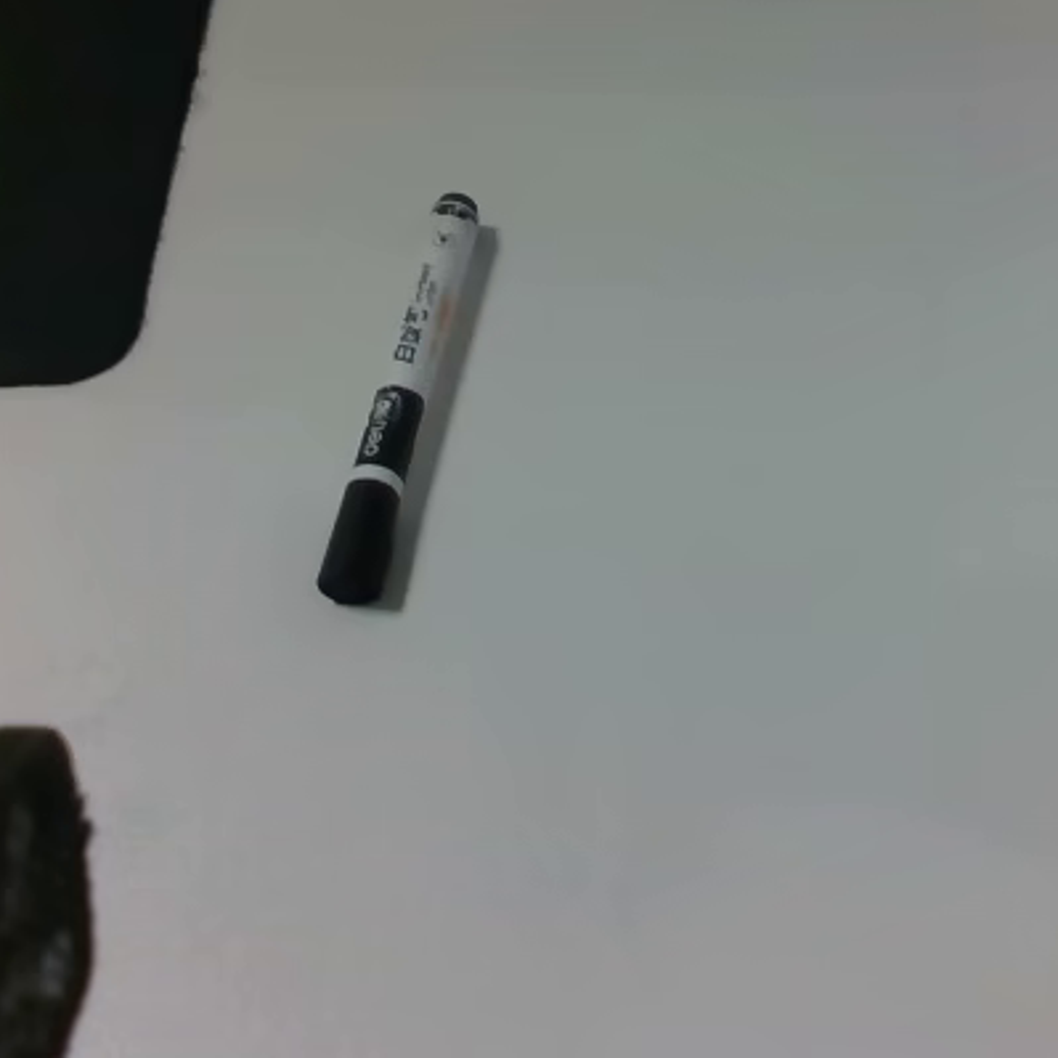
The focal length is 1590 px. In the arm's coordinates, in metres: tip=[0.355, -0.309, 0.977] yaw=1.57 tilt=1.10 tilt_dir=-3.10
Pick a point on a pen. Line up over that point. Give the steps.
Pen: at (399, 396)
Spot straight below the gripper: below the image
Offset right in the image: about -0.086 m
Offset up in the image: about 0.241 m
Image right, in the arm's axes = (cos(yaw), sin(yaw)) = (cos(1.57), sin(1.57)) = (0.001, 1.000)
Image up, in the arm's axes = (-sin(yaw), cos(yaw)) = (-1.000, 0.001)
Move = offset right * image right + offset up * image up = -0.086 * (0.001, 1.000) + 0.241 * (-1.000, 0.001) = (-0.241, -0.086) m
Target = tip + move = (0.355, -0.309) + (-0.241, -0.086) = (0.114, -0.395) m
Distance to move = sqrt((-0.241)^2 + (-0.086)^2) = 0.256 m
Lined up already (within 0.02 m)? 0.256 >= 0.02, so no
